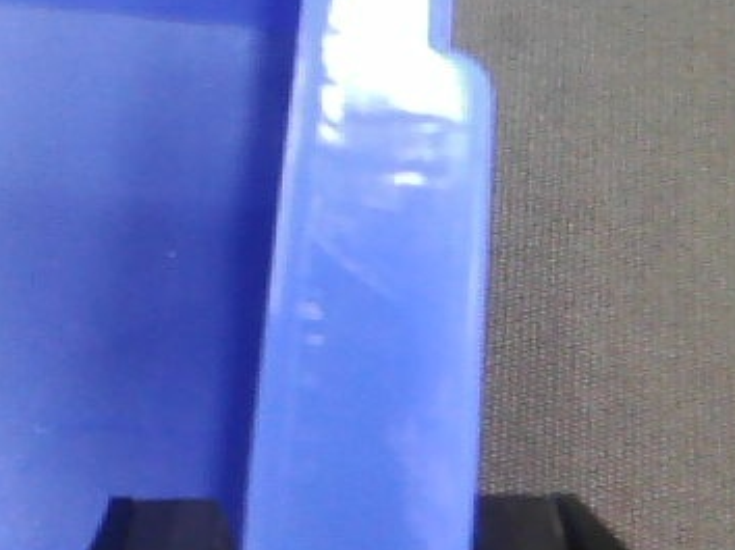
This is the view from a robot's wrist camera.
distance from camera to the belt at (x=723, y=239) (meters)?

Around 0.316 meters

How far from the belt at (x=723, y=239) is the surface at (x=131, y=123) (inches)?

Around 7.1 inches

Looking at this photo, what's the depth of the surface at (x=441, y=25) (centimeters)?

Around 11.5 centimeters

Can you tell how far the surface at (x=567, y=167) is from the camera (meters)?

Around 0.321 meters

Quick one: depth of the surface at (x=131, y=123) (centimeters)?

Around 28.9 centimeters

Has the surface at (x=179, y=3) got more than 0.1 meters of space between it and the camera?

Yes

